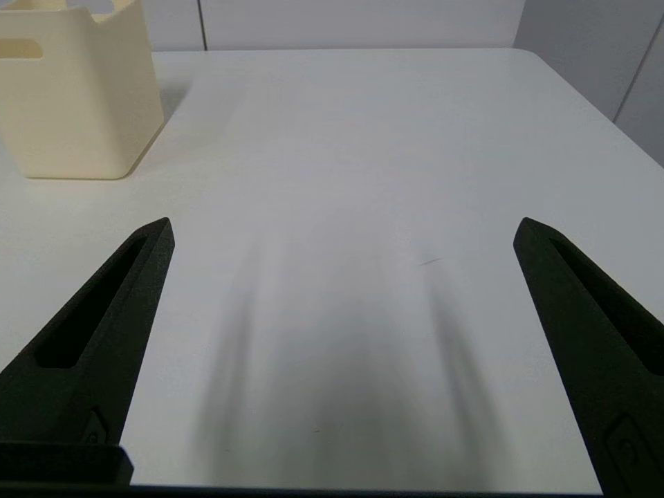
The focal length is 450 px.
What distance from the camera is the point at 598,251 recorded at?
0.906ft

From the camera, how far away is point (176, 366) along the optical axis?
0.199 m

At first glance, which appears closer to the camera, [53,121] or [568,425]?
[568,425]

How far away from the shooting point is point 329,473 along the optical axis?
0.165m

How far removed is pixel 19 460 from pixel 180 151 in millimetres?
346

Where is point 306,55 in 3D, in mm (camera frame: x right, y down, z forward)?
(-36, -259, 596)

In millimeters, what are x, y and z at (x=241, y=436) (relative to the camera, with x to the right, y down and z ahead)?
(-36, 75, 174)

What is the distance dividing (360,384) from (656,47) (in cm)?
91.3

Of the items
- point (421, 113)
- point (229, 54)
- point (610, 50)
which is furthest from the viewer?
point (610, 50)

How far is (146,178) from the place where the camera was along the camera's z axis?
33.4 cm

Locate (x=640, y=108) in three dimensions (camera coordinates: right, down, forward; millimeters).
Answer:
(573, -261, 871)

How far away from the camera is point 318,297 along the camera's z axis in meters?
0.238

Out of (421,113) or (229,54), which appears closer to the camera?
(421,113)

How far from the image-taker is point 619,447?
84 mm

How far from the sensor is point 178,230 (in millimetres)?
282

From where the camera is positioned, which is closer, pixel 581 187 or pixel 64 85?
pixel 64 85

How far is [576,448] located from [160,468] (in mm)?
159

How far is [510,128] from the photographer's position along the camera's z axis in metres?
0.415

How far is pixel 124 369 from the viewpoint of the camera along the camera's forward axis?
0.091m

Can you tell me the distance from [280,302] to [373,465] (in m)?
0.095

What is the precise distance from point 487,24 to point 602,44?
0.345 meters

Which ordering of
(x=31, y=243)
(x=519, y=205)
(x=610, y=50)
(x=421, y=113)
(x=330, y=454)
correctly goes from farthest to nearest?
(x=610, y=50), (x=421, y=113), (x=519, y=205), (x=31, y=243), (x=330, y=454)

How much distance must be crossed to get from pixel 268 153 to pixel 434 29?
35.9 cm
